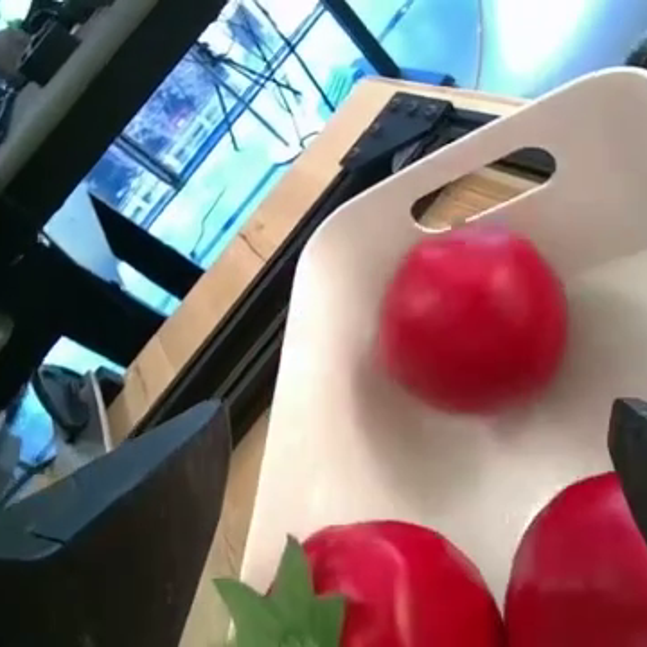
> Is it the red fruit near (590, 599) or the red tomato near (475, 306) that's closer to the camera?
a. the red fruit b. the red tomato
a.
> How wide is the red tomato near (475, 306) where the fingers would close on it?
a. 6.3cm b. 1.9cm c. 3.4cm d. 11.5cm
a.
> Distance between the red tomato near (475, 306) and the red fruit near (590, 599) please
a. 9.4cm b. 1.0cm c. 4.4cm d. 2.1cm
a.
